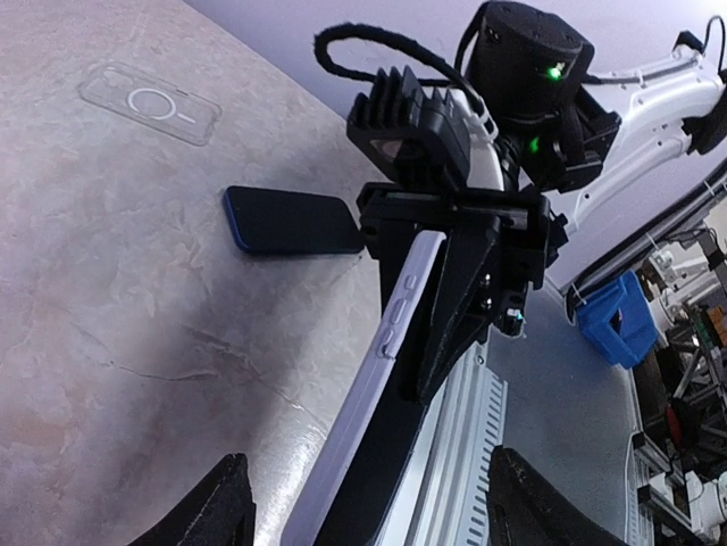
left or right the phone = left
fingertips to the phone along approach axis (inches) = 11.0
